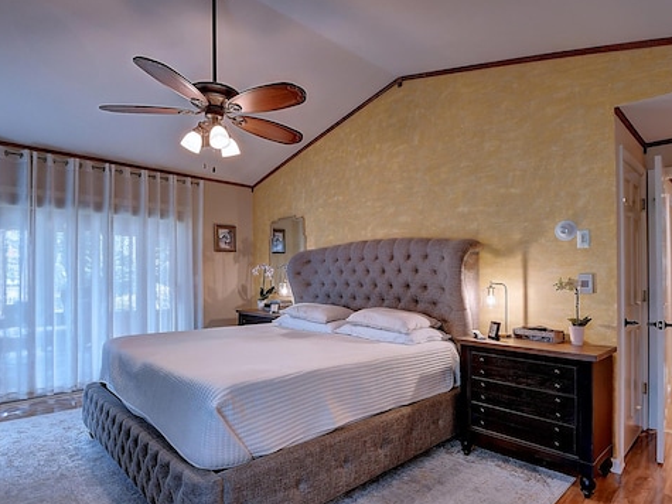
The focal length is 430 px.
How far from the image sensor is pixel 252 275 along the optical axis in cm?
611

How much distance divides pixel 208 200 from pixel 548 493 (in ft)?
16.0

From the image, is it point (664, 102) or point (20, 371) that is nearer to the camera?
point (664, 102)

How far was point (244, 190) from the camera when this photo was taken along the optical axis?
20.0 feet

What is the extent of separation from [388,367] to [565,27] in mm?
2387

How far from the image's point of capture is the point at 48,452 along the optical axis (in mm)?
3086

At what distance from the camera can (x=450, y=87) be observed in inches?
149

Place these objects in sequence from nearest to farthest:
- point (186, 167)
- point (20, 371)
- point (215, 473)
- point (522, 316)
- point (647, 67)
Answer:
point (215, 473)
point (647, 67)
point (522, 316)
point (20, 371)
point (186, 167)

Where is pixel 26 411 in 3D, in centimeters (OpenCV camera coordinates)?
(-291, 150, 403)

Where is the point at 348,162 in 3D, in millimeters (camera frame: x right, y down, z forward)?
(145, -975, 4704)

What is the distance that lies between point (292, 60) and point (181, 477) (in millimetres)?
3045

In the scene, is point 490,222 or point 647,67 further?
point 490,222

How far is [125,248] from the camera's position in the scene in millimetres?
4958

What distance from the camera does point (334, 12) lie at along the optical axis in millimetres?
2882

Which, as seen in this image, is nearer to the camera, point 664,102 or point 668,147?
point 664,102

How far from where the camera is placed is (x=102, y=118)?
4140 millimetres

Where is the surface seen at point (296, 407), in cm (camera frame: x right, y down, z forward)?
(-20, 79, 212)

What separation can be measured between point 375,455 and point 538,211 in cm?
211

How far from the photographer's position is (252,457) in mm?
1933

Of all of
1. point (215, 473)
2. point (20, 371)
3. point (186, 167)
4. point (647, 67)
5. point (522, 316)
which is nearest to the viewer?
point (215, 473)

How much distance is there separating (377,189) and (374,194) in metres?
0.07

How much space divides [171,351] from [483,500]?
2.10m

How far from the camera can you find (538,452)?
2.64 m
